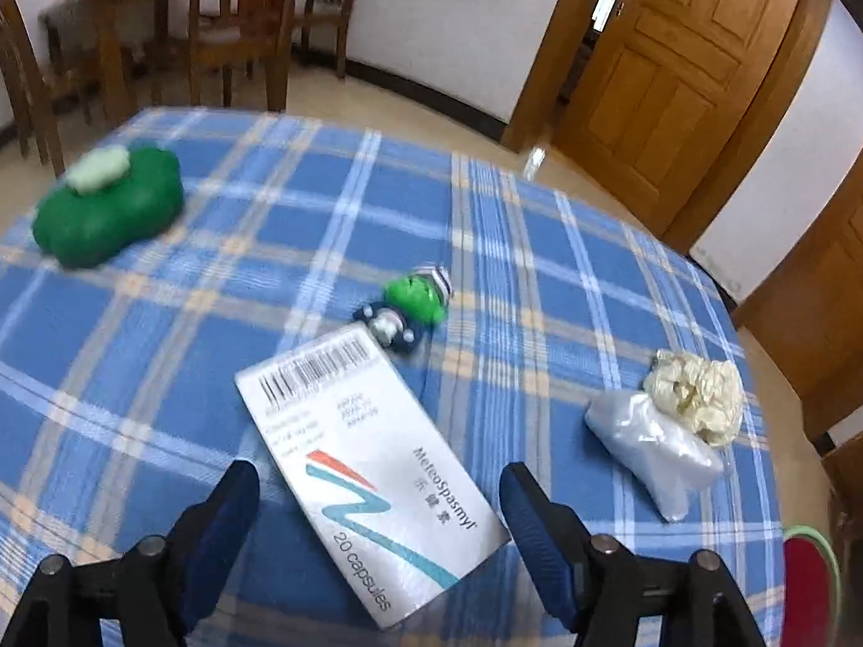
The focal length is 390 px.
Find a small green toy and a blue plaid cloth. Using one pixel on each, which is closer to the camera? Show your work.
Small green toy: pixel (414, 306), depth ≈ 15.4 cm
Blue plaid cloth: pixel (73, 409), depth ≈ 11.7 cm
Compare the depths: 11.7 < 15.4
Answer: blue plaid cloth
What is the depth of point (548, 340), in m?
0.178
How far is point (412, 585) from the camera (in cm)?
9.4
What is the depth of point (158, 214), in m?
0.162
